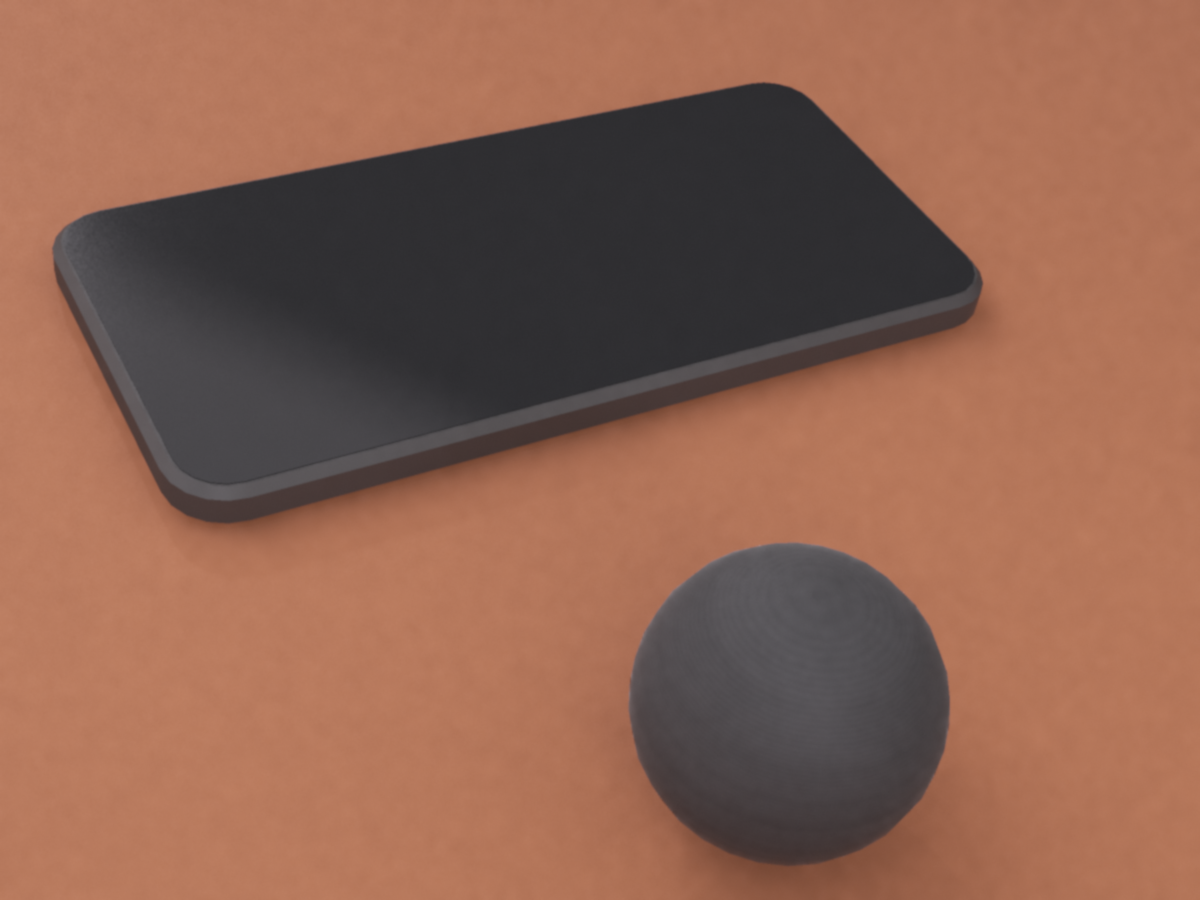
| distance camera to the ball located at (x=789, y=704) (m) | 0.234 |
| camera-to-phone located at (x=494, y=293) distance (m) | 0.331 |
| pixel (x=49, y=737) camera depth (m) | 0.262 |
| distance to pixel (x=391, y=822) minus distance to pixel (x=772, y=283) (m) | -0.084 |
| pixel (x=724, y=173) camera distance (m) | 0.366 |
